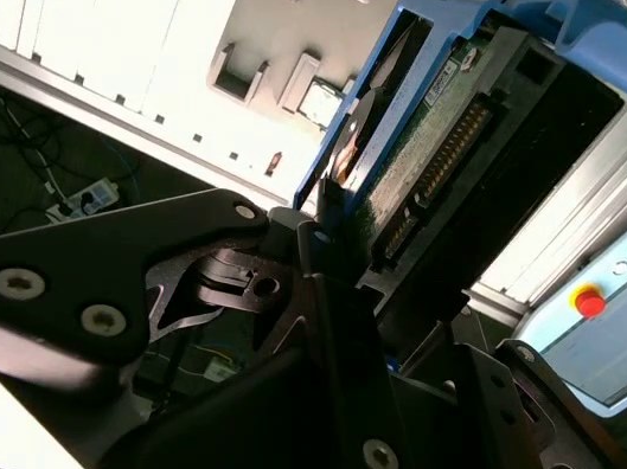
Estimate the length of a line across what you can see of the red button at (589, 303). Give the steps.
True span ~ 3.2 cm
Opposite edges: (581, 292), (598, 314)
Span in the image = sqrt((598 - 581)**2 + (314 - 292)**2) = 28 px
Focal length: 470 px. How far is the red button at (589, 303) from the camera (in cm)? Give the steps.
Distance from the camera = focal length * true span / span in the image = 470 * 3.2 / 28 = 53.7 cm
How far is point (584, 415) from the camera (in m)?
0.11
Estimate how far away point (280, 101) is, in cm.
43.9
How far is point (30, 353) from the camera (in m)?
0.06
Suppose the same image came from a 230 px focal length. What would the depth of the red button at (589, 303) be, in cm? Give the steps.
Distance from the camera = focal length * true span / span in the image = 230 * 3.2 / 28 = 26.3 cm
